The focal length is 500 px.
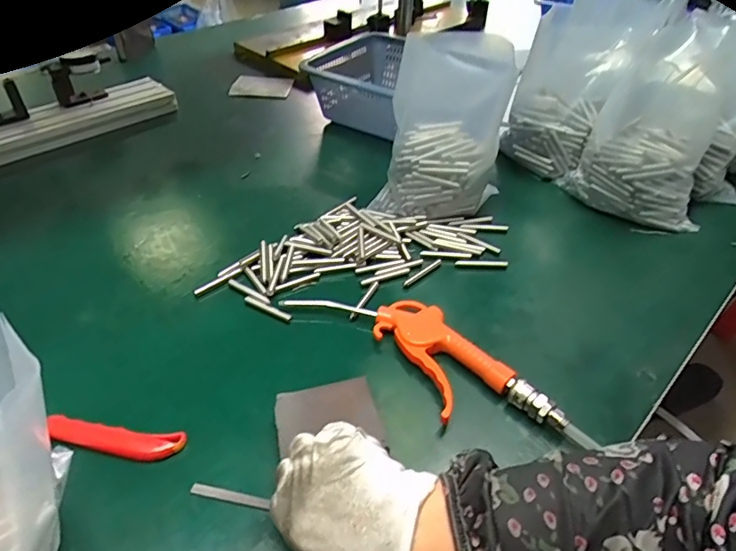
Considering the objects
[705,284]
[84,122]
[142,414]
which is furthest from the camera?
[84,122]

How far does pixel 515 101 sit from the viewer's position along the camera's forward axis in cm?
72.9

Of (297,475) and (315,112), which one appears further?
(315,112)

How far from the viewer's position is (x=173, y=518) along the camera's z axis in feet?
1.195

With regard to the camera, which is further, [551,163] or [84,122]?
[84,122]

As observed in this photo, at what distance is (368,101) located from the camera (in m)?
0.796

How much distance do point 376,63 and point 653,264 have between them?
60.1cm

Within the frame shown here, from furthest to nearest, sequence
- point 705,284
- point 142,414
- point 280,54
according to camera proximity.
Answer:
point 280,54, point 705,284, point 142,414

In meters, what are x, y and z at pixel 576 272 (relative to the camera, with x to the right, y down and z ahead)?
(0.298, -0.004, 0.720)

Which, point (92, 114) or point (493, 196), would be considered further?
point (92, 114)

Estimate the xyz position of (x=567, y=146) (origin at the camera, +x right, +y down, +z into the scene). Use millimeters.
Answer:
(275, -178, 693)

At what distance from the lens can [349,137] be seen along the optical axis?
0.863m

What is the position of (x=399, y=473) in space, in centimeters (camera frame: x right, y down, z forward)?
(1.9, 11.8, 30.0)

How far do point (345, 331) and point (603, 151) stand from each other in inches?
15.78

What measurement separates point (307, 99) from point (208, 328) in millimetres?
575

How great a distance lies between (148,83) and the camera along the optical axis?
3.047 ft

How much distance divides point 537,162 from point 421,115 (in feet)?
0.671

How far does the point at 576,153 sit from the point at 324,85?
0.416 metres

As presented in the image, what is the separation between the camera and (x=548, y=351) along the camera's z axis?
1.591 feet

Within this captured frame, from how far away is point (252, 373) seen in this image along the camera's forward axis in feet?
1.736

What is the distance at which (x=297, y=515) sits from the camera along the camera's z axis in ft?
0.968

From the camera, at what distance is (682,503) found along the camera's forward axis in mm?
268

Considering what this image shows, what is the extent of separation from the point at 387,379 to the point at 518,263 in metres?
0.339
